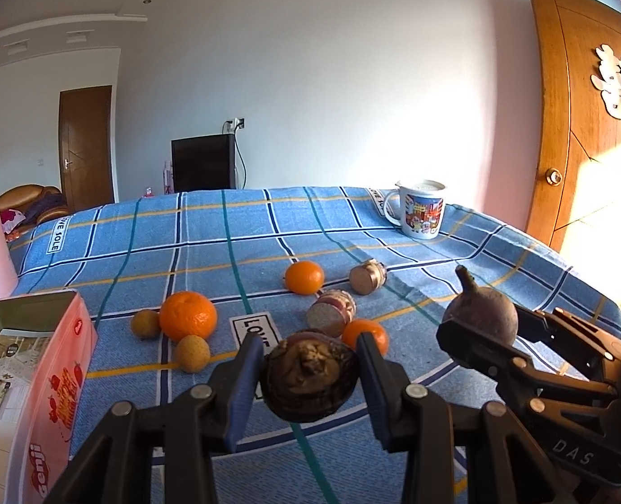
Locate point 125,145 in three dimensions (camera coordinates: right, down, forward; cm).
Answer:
(-254.1, -151.9, 295.6)

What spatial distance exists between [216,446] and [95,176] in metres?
4.622

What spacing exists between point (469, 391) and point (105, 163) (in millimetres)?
4718

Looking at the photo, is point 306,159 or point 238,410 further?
point 306,159

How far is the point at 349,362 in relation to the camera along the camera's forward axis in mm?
101

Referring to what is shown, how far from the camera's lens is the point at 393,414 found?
6.7 cm

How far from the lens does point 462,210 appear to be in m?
0.504

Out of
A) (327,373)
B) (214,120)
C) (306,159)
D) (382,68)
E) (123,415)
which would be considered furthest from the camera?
(214,120)

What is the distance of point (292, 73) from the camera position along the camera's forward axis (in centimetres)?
132.5

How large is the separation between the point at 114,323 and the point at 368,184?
1254 millimetres

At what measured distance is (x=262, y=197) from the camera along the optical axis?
0.475 m

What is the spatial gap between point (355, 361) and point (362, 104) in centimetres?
133.7

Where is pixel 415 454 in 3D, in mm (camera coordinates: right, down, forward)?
(27, 50, 51)

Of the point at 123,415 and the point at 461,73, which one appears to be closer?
the point at 123,415

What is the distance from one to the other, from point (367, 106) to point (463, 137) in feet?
1.539

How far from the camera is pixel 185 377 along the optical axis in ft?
0.539

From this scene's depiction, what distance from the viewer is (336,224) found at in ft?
1.585

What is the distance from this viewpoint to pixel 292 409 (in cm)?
9.2

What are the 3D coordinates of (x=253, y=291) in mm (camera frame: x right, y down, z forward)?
(-59, 41, 279)

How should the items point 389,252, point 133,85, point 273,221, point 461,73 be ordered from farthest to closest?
point 133,85
point 461,73
point 273,221
point 389,252

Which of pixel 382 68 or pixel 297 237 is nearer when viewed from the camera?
pixel 297 237

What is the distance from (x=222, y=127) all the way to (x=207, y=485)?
6.573 ft

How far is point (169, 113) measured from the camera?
6.980 feet
